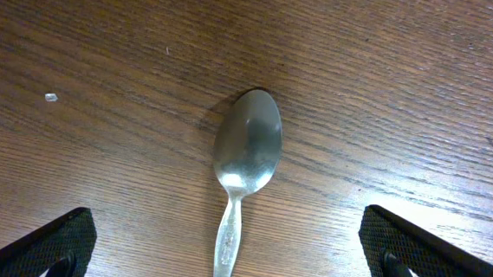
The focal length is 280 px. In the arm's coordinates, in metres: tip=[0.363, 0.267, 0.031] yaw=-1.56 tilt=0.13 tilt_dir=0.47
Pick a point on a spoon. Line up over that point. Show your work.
Spoon: pixel (247, 147)
Spot straight below the gripper: (231, 182)
Error right in the picture ~ 0.006 m
Error up in the picture ~ 0.015 m
Picture right, in the arm's axes = (cos(yaw), sin(yaw)) = (cos(-1.56), sin(-1.56)) = (0.011, -1.000)
Picture up, in the arm's axes = (-sin(yaw), cos(yaw)) = (1.000, 0.011)
Move = error right * picture right + error up * picture up = 0.006 * (0.011, -1.000) + 0.015 * (1.000, 0.011) = (0.015, -0.006) m
Goal = tip + move = (0.363, 0.267) + (0.015, -0.006) = (0.378, 0.261) m
Length of the move = sqrt(0.015**2 + (-0.006)**2) = 0.016 m
Lined up before the move (within 0.02 m)? 0.016 < 0.02, so yes
